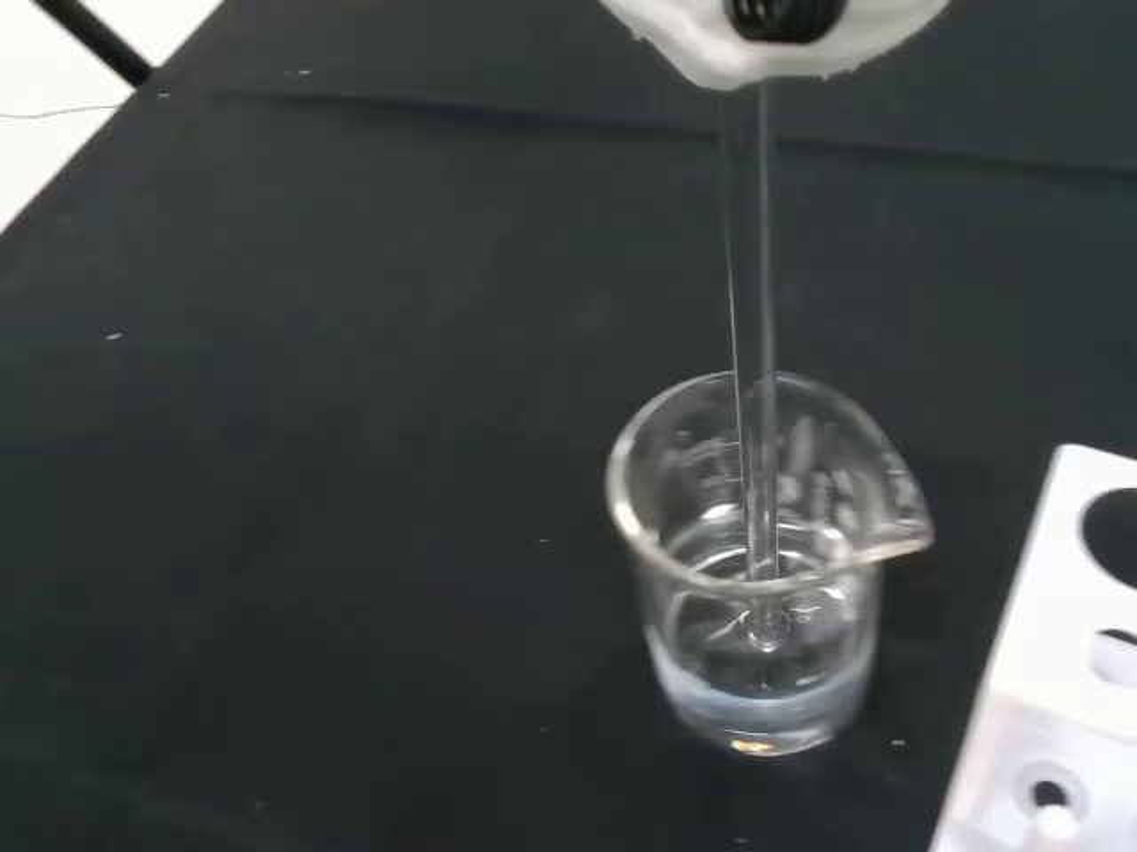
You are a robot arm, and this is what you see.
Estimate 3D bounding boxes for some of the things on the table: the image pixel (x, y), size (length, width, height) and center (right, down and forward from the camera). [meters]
- clear glass beaker: [779, 666], [0.069, 0.067, 0.100], [0.052, 0.042, 0.303] m

